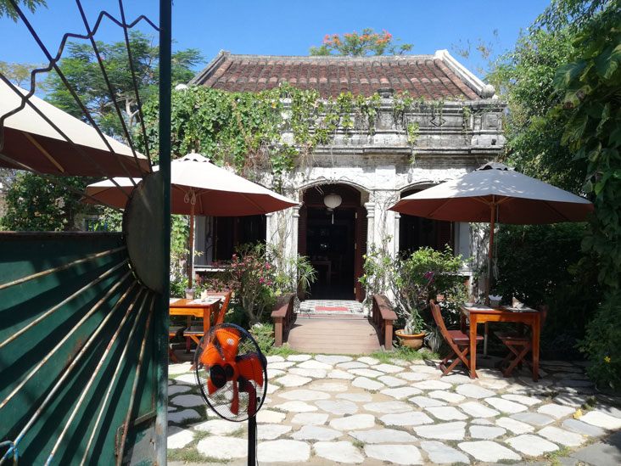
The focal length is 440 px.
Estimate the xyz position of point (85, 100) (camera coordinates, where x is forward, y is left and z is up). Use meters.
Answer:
(16.55, 8.51, 5.00)

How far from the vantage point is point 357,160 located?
9289 millimetres

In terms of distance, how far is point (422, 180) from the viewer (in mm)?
9266

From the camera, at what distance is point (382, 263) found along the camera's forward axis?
8.95 meters

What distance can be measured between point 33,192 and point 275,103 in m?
6.20

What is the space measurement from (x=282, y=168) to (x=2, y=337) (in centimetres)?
794

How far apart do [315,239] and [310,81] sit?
21.6ft

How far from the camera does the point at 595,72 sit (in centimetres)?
473

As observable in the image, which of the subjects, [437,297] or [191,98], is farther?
[191,98]

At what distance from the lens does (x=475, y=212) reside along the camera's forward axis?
288 inches

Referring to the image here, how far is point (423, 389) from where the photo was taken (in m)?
5.18

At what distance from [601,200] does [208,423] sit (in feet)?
15.5

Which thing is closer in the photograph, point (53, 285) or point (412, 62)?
point (53, 285)

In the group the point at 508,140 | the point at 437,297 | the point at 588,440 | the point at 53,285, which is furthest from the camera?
the point at 508,140

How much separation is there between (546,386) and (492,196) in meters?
2.68

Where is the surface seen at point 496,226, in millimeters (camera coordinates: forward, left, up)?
(8898, -3786, 138)

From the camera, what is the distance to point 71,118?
304cm

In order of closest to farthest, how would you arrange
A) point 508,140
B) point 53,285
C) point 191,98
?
point 53,285, point 191,98, point 508,140

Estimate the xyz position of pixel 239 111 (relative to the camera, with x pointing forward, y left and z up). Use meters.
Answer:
(9.07, 1.47, 2.51)

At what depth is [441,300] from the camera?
744 cm

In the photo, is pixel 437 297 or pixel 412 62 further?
pixel 412 62

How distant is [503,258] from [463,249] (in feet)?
4.88

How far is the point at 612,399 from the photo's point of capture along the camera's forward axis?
4.88 metres
